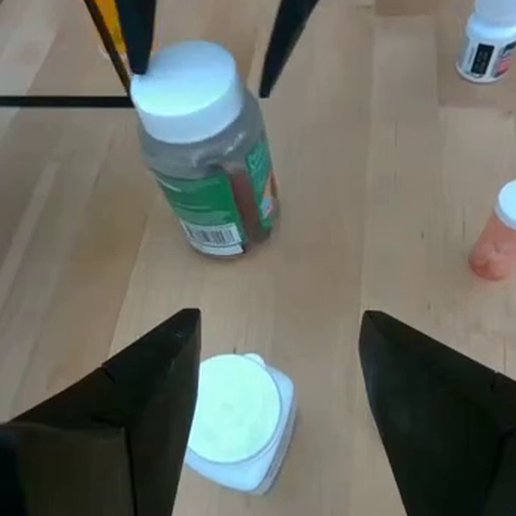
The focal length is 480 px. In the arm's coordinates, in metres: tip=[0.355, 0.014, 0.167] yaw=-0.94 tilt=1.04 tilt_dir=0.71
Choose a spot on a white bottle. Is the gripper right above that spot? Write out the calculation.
White bottle: pixel (234, 416)
Spot straight below the gripper: (306, 502)
Error right in the image: about -0.023 m
Error up in the image: about 0.012 m
Image right, in the arm's axes = (cos(yaw), sin(yaw)) = (cos(-0.94), sin(-0.94)) = (0.590, -0.808)
Image up, in the arm's axes = (-sin(yaw), cos(yaw)) = (0.808, 0.590)
Move = error right * image right + error up * image up = -0.023 * (0.590, -0.808) + 0.012 * (0.808, 0.590) = (-0.004, 0.026) m
New position = tip + move = (0.355, 0.014) + (-0.004, 0.026) = (0.351, 0.040) m
Distance to move = sqrt((-0.004)^2 + 0.026^2) = 0.026 m
Lined up (within 0.02 m)? 0.026 >= 0.02, so no
